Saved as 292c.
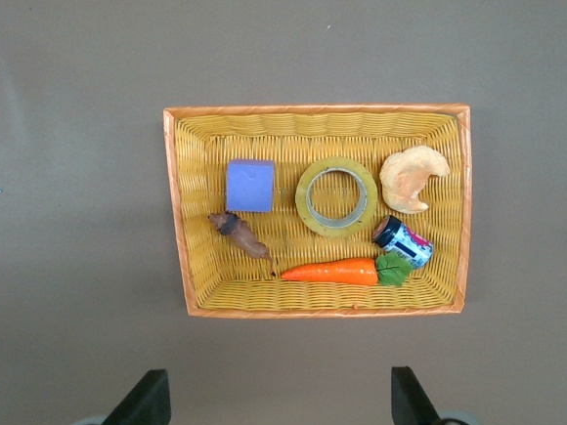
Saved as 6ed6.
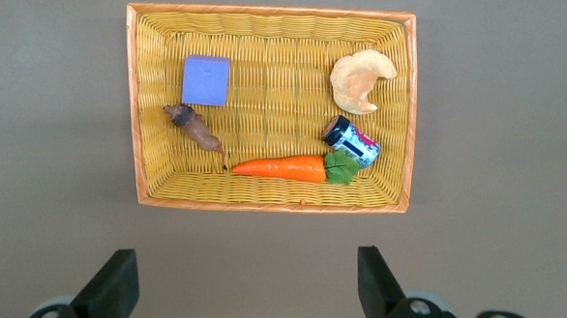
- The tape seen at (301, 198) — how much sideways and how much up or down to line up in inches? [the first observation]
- 0.3 in right, 2.8 in up
